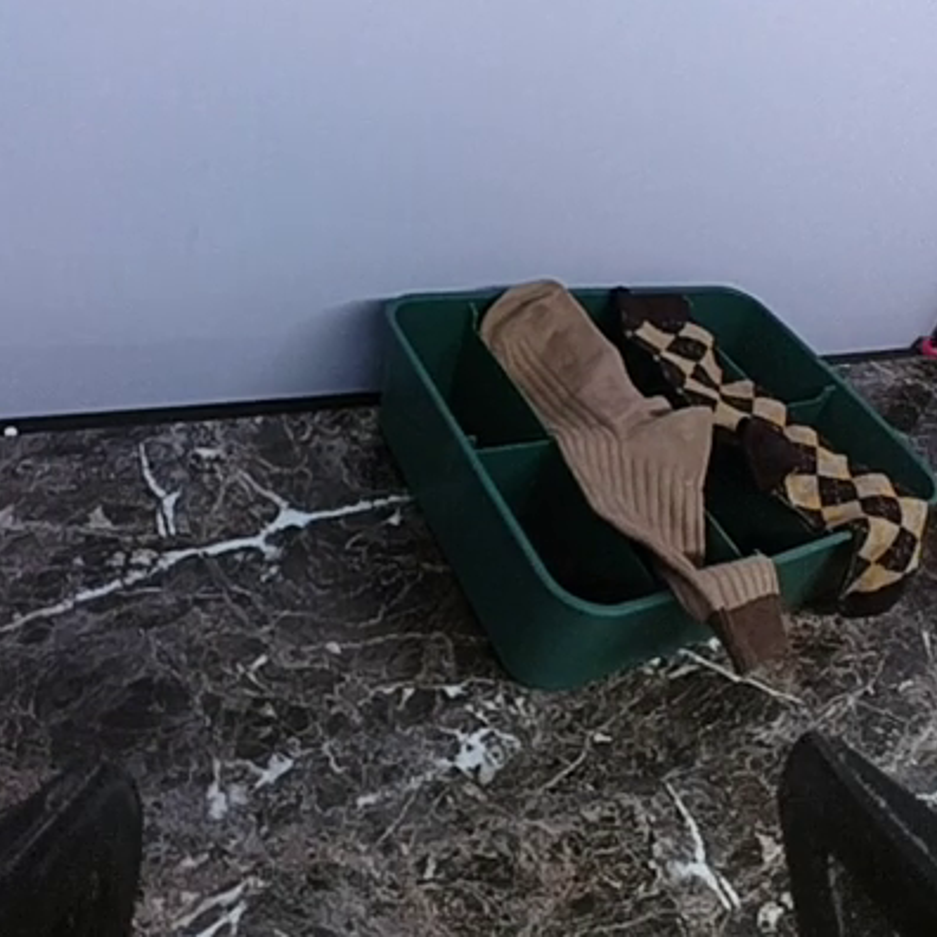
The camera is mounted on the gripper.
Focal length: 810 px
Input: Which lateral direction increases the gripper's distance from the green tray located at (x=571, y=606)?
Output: Left
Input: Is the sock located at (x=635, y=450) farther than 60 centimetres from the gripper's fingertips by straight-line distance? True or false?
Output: False
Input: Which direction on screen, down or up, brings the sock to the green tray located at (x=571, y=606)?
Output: Down
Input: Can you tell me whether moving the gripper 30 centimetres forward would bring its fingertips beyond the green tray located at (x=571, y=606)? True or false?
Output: True
